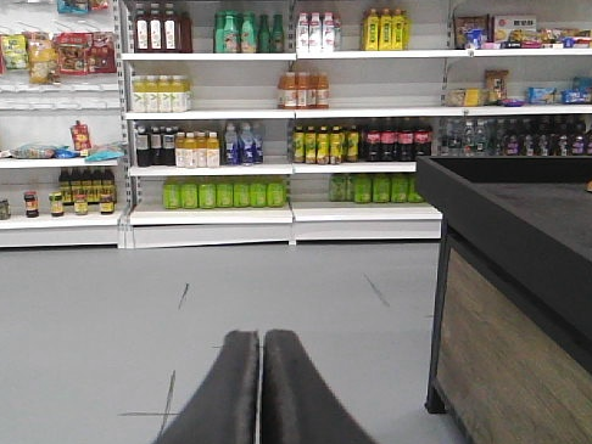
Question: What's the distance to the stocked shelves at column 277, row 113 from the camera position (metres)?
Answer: 3.128 metres

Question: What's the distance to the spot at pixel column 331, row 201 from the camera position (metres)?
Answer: 3.526 metres

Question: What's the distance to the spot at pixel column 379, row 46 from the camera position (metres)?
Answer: 3.133 metres

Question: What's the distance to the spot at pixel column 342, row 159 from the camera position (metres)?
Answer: 3.319 metres

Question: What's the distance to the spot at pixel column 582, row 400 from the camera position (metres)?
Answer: 1.002 metres

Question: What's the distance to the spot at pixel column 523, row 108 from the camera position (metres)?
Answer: 3.216 metres

